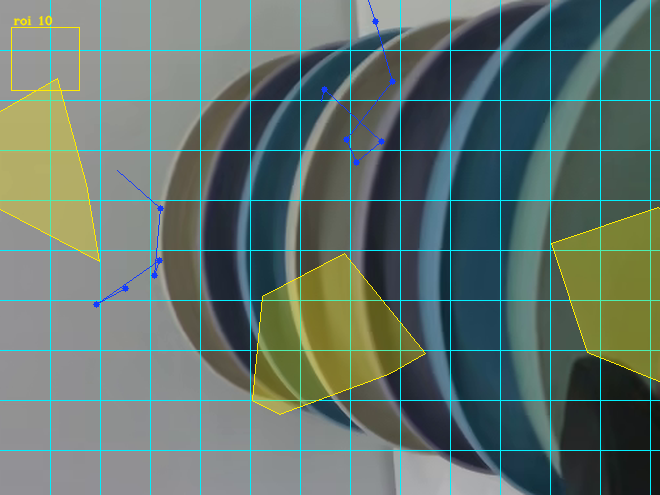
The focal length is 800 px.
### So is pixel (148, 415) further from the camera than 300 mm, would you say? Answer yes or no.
yes

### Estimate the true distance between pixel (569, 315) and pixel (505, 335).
27 mm

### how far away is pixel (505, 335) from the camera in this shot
223 mm

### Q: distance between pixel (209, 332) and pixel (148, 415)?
138 mm

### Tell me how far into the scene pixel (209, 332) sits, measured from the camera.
361 mm

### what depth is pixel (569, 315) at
200 mm

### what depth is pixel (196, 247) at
343 mm

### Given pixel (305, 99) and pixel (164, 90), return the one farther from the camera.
pixel (164, 90)

